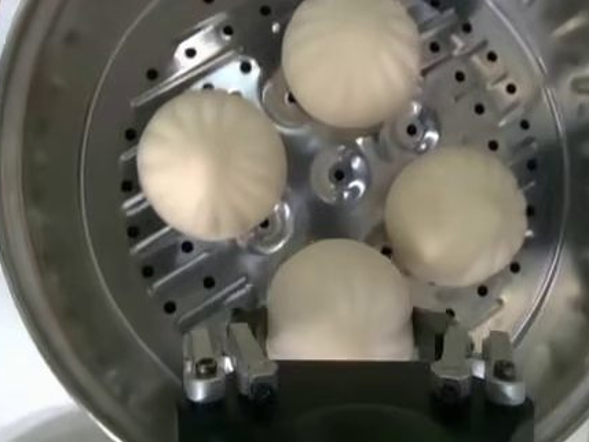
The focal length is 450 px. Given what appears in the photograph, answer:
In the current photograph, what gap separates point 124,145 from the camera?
0.254m

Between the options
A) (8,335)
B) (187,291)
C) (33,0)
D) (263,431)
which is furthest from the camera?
(8,335)

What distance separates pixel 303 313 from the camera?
221 mm

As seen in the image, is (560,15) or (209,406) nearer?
(209,406)

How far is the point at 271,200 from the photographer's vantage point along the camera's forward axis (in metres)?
0.227

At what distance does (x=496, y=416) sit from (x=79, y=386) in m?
0.151

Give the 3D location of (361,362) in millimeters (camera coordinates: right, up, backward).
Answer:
(24, -50, -160)

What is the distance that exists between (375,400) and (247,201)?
11.2cm

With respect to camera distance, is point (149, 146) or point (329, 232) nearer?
point (149, 146)

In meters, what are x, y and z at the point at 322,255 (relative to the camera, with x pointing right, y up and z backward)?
(0.015, -0.017, -0.231)

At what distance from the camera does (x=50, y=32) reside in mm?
194

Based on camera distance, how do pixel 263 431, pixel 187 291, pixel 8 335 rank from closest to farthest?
pixel 263 431 < pixel 187 291 < pixel 8 335

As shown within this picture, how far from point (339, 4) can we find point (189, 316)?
0.181 metres

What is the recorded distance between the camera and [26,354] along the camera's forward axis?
389 millimetres

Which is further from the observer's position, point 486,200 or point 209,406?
point 486,200

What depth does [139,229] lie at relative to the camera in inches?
9.96

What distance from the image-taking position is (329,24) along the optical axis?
0.216 meters

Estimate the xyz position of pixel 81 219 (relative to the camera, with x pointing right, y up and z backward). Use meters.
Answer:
(-0.110, 0.001, -0.239)

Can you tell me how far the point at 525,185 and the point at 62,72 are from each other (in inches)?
9.97

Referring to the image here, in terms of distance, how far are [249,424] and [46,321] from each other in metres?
0.099

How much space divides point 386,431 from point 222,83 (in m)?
0.202

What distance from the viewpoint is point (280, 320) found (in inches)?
8.96

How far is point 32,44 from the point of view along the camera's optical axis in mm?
188
